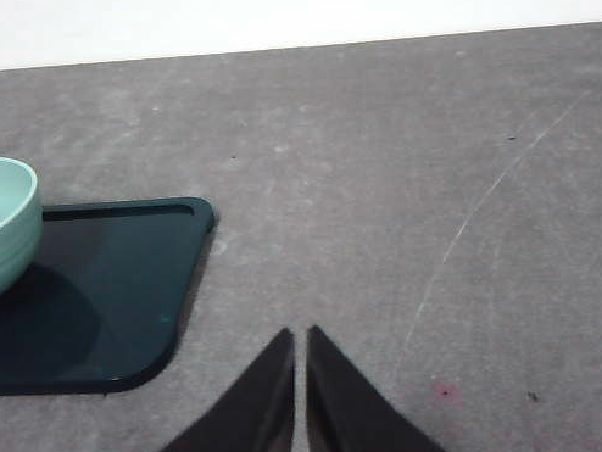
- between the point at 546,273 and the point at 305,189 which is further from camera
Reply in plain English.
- My answer is the point at 305,189.
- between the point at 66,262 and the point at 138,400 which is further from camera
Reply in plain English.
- My answer is the point at 66,262.
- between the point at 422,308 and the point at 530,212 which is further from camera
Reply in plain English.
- My answer is the point at 530,212.
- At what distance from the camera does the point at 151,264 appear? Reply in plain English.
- The camera is 0.337 metres from the point at 151,264.
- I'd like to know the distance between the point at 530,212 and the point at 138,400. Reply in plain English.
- 0.256 metres or so.
